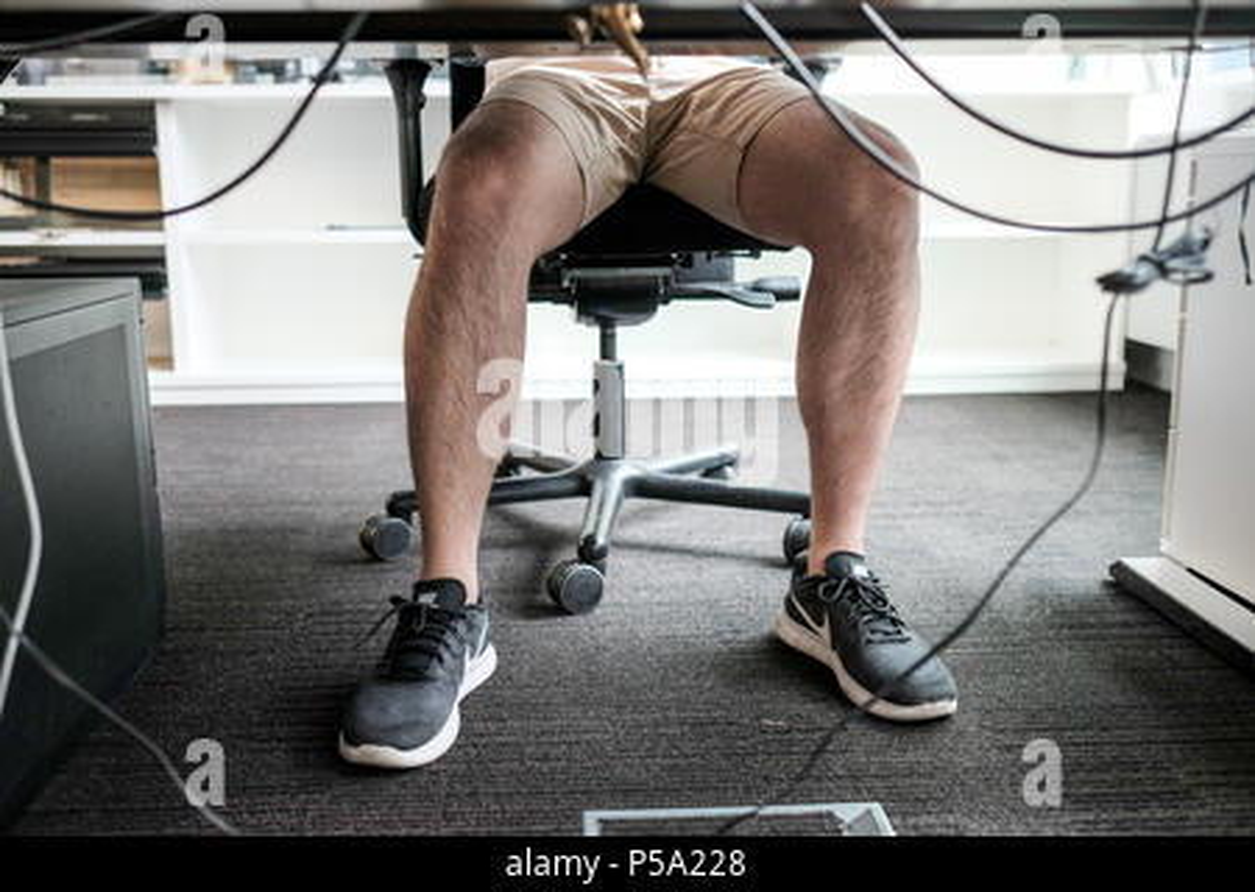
How much is the distance from the office chair base at [601, 505] to the khaki shorts at [651, 121]? Tell me briefly. -> Straight line: 0.49 m.
Which is closer to where the photo was taken from, the black sneaker at [419, 678] or the black chair seat at [656, 229]? Tell me briefly. -> It's the black sneaker.
How far from the camera would you say the office chair base at [601, 505] is? Tell me briefly. -> I'd say 2.19 m.
